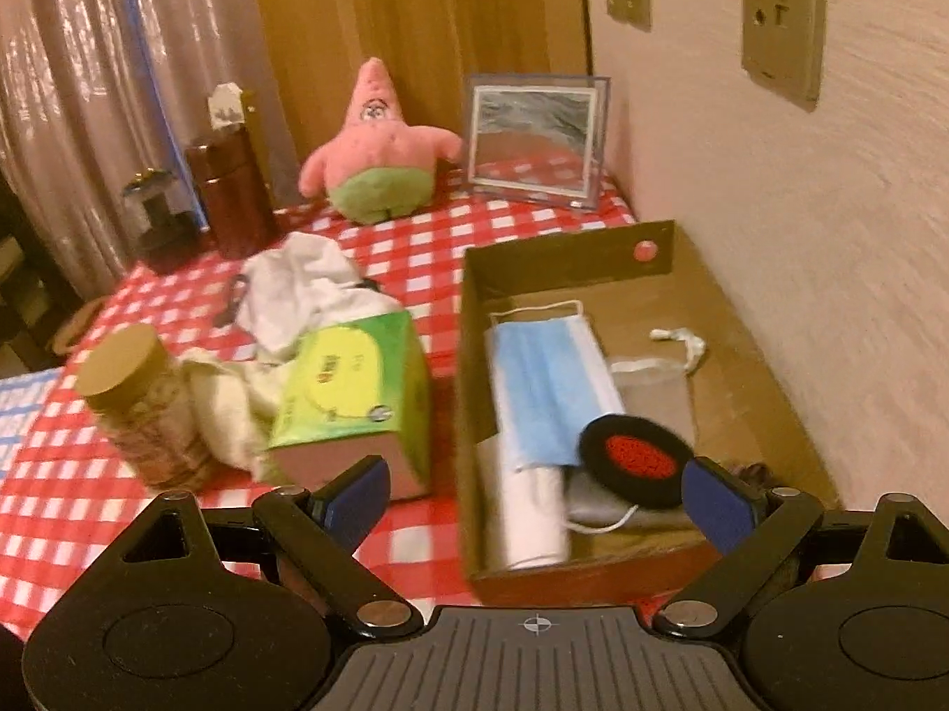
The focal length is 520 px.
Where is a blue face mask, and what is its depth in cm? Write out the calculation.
Location: (551, 379)
Endpoints: (494, 395), (611, 379)
Size in the image = √((611 − 494)² + (395 − 379)²) = 118 px
Actual size ≈ 9.2 cm
Distance from the camera = focal length × actual size / size in the image = 520 × 9.2 / 118 = 40.5 cm
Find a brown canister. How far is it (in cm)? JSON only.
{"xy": [221, 159], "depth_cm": 62.7}
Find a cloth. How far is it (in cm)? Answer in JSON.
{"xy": [302, 285], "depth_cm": 51.4}
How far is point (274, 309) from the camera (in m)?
0.502
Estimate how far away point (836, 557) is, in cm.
8.3
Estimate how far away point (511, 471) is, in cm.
33.6
